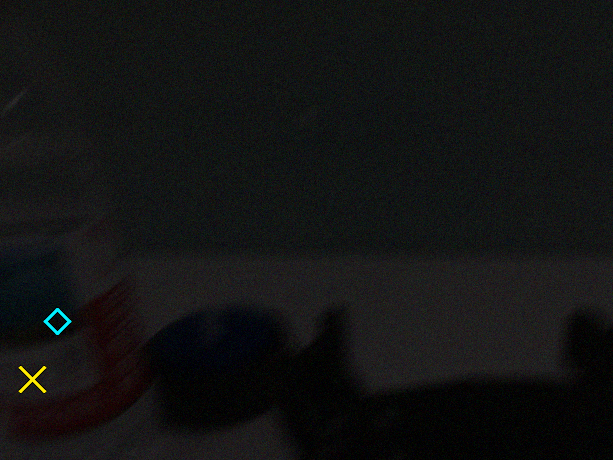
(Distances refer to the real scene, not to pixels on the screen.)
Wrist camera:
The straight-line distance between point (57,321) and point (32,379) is 1 inch.
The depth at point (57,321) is 9 inches.
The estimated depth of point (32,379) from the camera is 9 inches.
